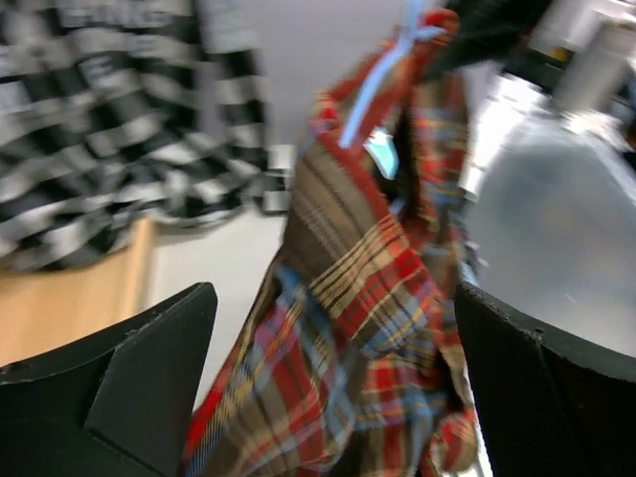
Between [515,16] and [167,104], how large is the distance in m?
0.500

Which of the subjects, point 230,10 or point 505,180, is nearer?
point 230,10

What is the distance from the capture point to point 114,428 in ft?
0.276

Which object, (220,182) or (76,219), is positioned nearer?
(76,219)

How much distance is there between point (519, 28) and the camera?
0.264 metres

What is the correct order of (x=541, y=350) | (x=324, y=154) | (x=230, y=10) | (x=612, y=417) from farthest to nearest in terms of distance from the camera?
1. (x=230, y=10)
2. (x=324, y=154)
3. (x=541, y=350)
4. (x=612, y=417)

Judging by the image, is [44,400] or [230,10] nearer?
[44,400]

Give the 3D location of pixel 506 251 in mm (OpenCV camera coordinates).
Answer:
(302, 21, 643)

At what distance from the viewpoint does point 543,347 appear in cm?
8.5

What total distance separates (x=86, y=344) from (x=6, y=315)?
1.729ft

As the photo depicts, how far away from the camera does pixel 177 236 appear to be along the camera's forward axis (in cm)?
59.7

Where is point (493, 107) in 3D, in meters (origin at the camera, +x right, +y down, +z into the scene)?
(0.233, -0.174, 0.535)

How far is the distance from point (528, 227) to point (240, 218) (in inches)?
18.85

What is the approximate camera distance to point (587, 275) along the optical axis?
631 mm

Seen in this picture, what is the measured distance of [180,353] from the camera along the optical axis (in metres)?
0.118

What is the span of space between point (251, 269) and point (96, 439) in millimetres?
503

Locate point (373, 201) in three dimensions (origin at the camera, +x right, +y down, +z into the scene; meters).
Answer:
(0.022, -0.015, 0.163)

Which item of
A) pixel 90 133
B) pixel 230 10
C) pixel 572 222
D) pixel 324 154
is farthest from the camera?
pixel 572 222

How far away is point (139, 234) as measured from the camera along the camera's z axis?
537mm

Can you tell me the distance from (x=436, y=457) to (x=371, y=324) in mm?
285

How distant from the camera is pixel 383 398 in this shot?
0.400 meters

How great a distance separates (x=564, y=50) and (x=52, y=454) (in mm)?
644

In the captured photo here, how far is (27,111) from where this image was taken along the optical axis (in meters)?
0.504
